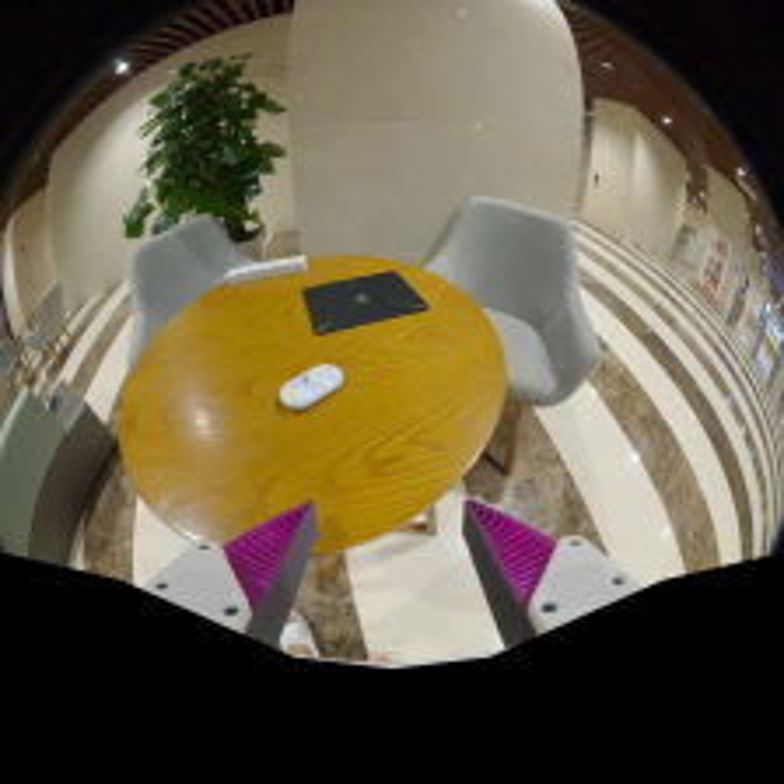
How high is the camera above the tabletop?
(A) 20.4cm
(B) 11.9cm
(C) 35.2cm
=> C
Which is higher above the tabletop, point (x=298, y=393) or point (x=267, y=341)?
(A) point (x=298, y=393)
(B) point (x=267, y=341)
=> A
